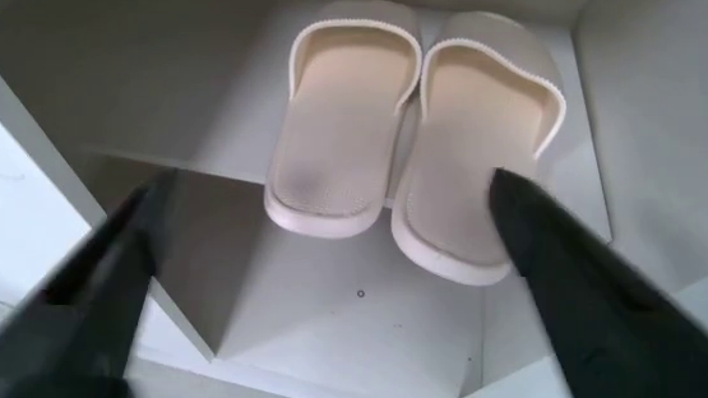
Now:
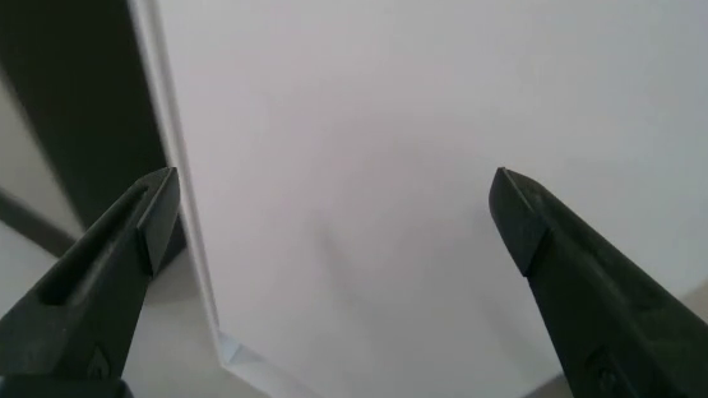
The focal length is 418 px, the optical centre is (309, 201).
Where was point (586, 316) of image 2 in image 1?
on the gripper
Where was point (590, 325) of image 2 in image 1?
on the gripper
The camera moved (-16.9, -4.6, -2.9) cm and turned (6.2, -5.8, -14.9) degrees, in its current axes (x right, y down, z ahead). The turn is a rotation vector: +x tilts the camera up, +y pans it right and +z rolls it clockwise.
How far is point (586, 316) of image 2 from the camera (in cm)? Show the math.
Same point in image 1: it moves with the camera, so can't triangulate
Depth ≈ 8.7 cm
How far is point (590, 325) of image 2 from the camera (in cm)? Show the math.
Same point in image 1: it moves with the camera, so can't triangulate
Depth ≈ 8.6 cm
